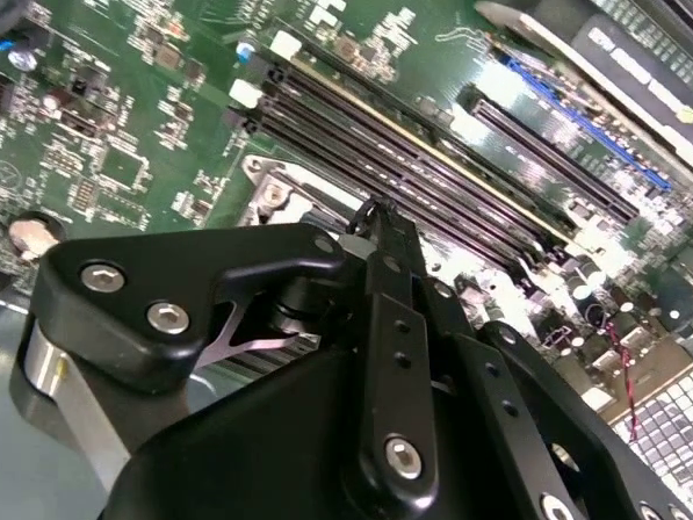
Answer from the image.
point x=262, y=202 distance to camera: 0.19 m.
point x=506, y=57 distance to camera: 0.16 m.
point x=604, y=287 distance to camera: 0.23 m.
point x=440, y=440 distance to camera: 0.08 m.
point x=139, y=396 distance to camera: 0.07 m.
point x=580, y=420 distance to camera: 0.10 m.
